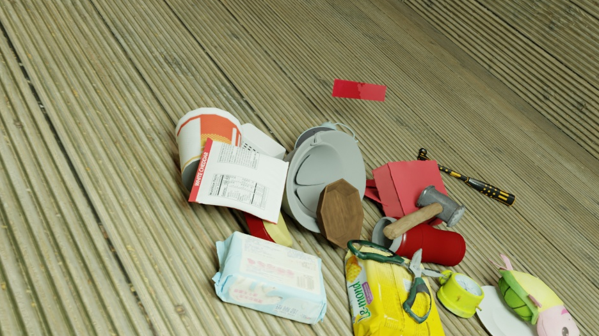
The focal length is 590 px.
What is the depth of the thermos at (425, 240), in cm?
120.3
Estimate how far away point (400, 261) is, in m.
1.011
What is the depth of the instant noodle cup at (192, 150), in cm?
105.4
